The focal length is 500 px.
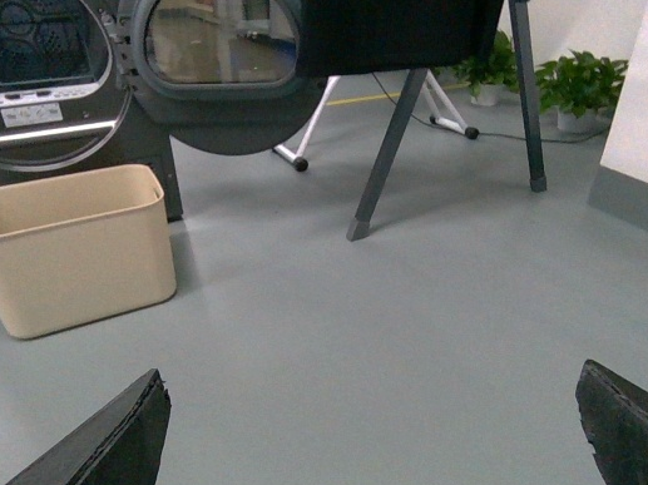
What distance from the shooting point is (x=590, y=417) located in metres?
0.094

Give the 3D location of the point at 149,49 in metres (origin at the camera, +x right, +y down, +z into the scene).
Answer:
(-0.382, -0.423, 1.106)

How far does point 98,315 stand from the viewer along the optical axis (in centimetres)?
100.1

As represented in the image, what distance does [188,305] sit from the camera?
1.056 m

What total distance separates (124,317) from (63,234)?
219 millimetres

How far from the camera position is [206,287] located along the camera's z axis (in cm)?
111.3

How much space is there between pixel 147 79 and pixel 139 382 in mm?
1137

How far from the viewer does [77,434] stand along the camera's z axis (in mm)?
75

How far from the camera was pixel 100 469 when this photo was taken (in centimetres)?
7.2

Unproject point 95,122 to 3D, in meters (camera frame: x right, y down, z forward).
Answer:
(-0.524, -0.276, 1.150)

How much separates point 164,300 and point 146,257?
0.117 m

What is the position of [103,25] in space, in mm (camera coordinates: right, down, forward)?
(-469, -461, 1071)

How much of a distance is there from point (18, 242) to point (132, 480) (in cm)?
94.0

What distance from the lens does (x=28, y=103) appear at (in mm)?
1086

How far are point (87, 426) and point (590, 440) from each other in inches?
3.59

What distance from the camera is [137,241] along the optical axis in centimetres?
97.3

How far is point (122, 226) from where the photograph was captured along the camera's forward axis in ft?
3.103
